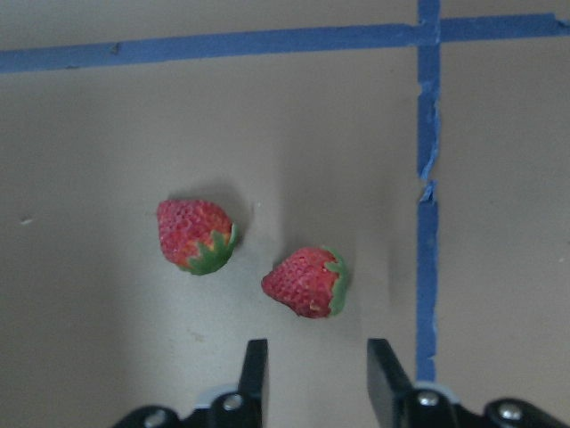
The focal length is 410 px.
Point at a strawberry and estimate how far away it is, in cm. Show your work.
Position in the image: (307, 283)
Edges: (262, 282), (346, 282)
Apparent size = 346 - 262 = 84 px
True size ~ 3.7 cm
Depth = focal length * true size / apparent size = 410 * 3.7 / 84 = 18.1 cm
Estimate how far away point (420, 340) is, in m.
0.196
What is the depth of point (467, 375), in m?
0.198
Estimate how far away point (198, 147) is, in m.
0.188
